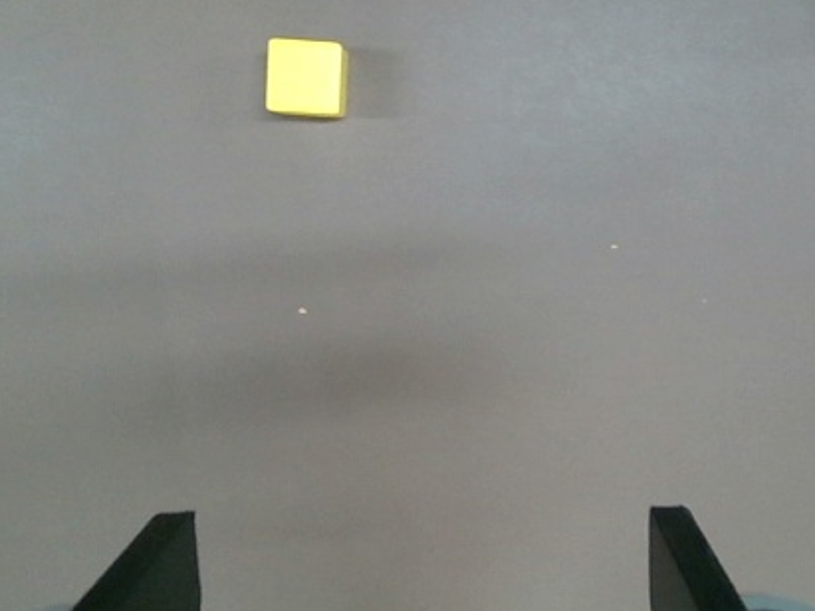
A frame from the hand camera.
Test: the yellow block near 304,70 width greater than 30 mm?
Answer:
Yep.
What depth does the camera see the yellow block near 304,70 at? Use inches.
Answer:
About 20.7 in.
